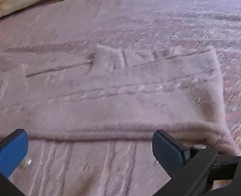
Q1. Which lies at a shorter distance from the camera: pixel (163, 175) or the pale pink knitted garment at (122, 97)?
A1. Pixel (163, 175) is closer to the camera.

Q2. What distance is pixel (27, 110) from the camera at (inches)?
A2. I'd say 12.6 inches.

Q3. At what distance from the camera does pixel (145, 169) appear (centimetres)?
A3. Pixel (145, 169) sits about 21.7 centimetres away.

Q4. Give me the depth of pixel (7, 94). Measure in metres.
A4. Depth: 0.375 metres.

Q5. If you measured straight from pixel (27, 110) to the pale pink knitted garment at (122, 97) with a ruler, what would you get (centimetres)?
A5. Roughly 13.6 centimetres.

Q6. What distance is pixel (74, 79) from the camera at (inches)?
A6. Maybe 14.6 inches.

